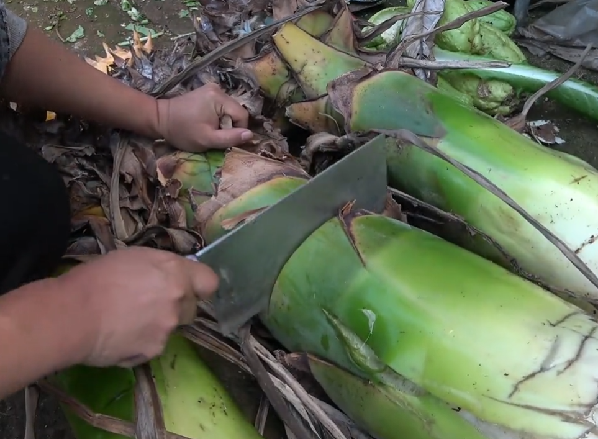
* **the cleaver knife at (x=287, y=231) camera depth:** 773 millimeters.
